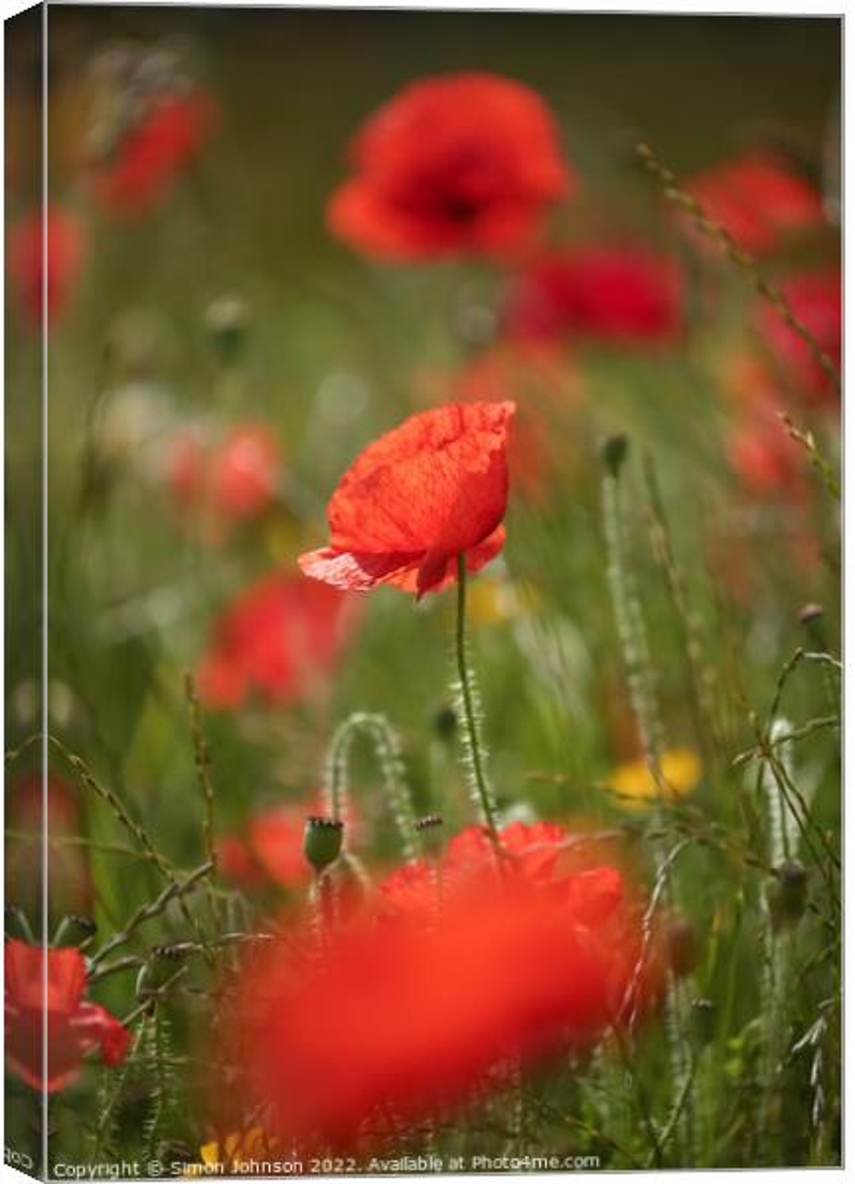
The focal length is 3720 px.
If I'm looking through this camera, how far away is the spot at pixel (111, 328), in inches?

Around 65.2 inches.

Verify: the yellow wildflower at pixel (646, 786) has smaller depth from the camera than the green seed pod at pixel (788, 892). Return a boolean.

False

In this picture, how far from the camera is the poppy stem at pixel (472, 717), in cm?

Looks like 105.5 centimetres.

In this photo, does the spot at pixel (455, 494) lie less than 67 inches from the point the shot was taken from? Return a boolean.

True

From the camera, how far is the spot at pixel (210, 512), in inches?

65.5 inches, roughly.

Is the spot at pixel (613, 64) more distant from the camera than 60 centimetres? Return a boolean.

True

